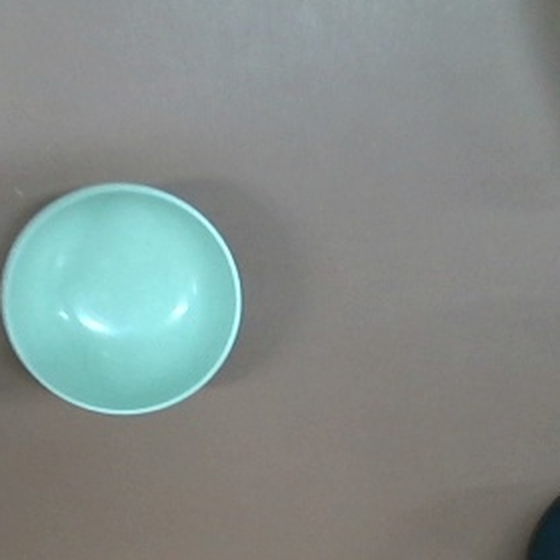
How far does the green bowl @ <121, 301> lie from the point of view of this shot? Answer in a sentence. Measured from the camera, the green bowl @ <121, 301> is 484 millimetres away.
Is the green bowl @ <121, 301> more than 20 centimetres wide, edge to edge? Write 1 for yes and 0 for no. 0
